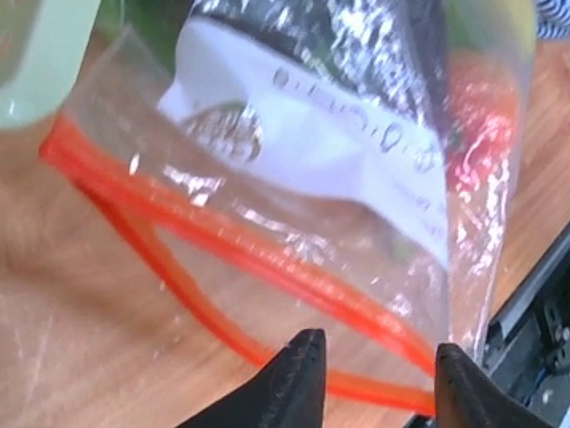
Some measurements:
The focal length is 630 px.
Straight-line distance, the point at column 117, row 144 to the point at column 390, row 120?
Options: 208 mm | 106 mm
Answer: 106 mm
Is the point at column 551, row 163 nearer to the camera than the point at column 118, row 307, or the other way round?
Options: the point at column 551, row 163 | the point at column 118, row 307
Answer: the point at column 118, row 307
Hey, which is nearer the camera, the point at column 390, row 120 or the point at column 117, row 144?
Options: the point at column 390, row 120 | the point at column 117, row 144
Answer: the point at column 117, row 144
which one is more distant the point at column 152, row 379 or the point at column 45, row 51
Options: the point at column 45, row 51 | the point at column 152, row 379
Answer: the point at column 152, row 379
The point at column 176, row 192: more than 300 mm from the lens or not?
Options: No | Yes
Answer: No
